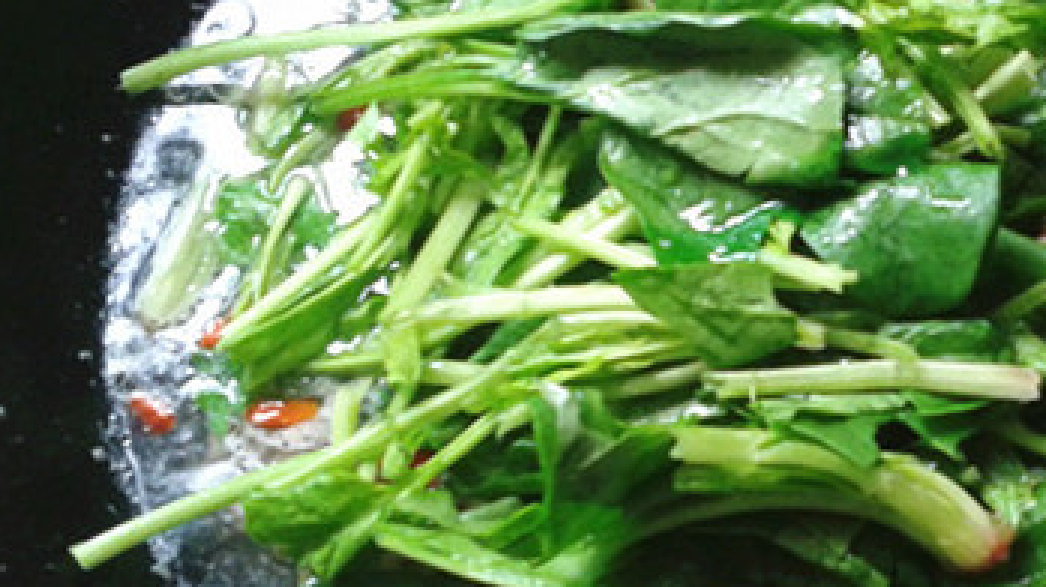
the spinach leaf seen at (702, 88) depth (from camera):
49.6 centimetres.
